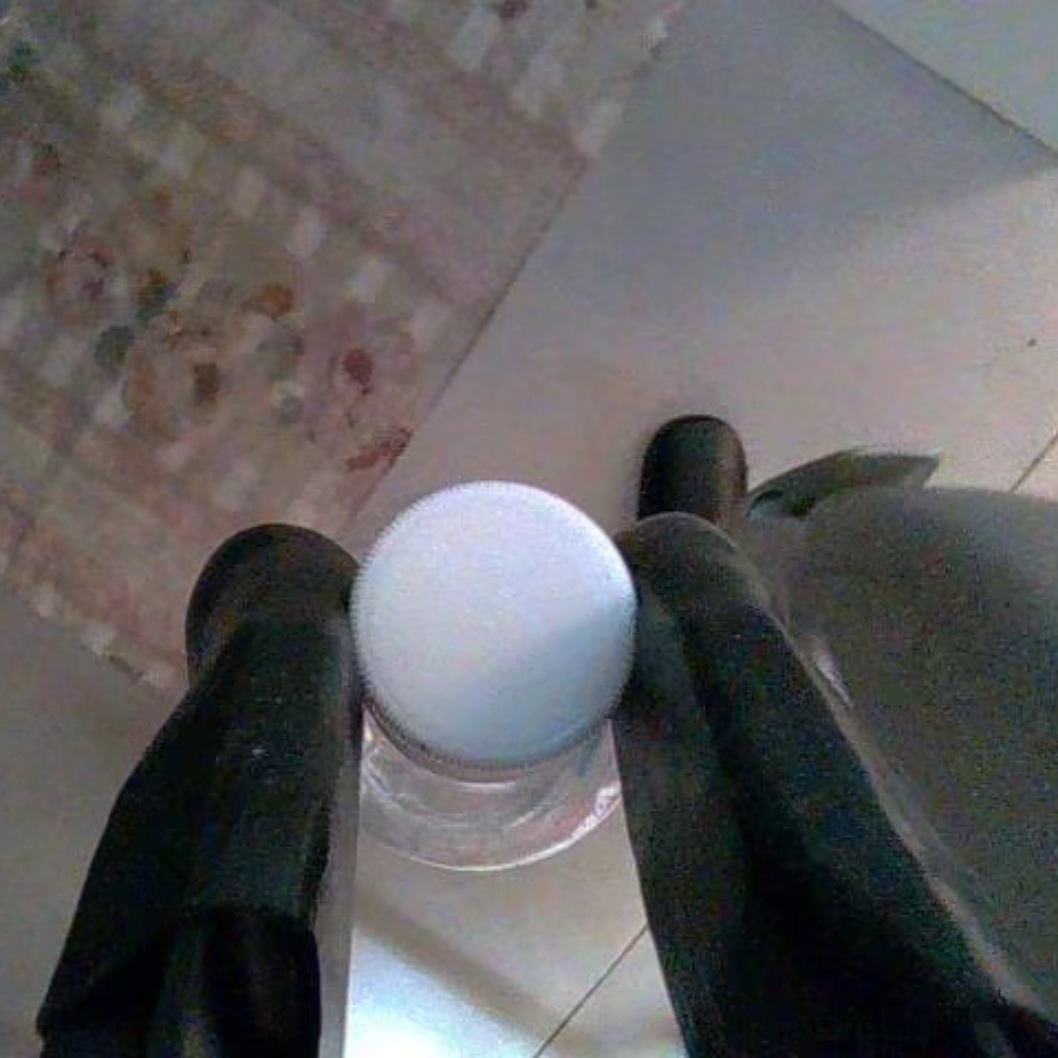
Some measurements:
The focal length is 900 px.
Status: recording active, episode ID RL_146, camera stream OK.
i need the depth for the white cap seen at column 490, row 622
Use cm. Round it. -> 8 centimeters from the camera.
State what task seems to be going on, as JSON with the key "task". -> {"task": "gripping and holding a lidded clear container"}
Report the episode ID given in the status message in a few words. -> Episode ID RL_146
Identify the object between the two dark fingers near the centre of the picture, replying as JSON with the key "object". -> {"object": "clear container with a round white lid"}
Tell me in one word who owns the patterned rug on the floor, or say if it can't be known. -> Unknown
